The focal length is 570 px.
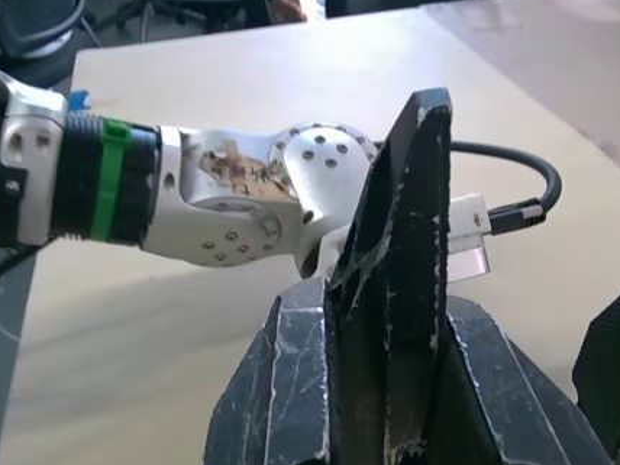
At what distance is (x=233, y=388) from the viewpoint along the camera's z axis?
0.223 feet

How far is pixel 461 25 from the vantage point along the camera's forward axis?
624 millimetres

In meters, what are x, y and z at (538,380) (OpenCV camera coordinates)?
(0.028, 0.018, 0.067)

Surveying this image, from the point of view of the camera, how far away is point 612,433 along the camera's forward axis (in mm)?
138

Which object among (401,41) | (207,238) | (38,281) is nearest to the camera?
(207,238)

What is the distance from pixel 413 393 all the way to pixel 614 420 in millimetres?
89

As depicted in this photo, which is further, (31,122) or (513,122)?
(513,122)

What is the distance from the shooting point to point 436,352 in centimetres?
7.5

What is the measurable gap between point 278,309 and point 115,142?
0.183m

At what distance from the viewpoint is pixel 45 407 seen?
0.268 m

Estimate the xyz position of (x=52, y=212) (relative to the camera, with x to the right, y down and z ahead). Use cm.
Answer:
(-10.6, -0.8, 23.9)

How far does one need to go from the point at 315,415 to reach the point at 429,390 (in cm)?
2.2

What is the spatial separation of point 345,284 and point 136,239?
0.191m

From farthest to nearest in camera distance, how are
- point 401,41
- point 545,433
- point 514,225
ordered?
point 401,41, point 514,225, point 545,433

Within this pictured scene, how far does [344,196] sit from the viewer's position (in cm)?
25.4

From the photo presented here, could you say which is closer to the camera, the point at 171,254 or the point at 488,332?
the point at 488,332

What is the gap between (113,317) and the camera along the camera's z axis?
310mm

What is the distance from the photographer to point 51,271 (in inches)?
13.43

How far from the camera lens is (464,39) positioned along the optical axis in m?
0.590

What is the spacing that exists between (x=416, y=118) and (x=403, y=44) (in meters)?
0.556

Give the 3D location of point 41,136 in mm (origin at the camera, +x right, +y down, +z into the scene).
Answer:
(-106, -38, 229)

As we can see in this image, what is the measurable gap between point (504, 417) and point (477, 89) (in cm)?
47.9

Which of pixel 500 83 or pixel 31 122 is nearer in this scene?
pixel 31 122
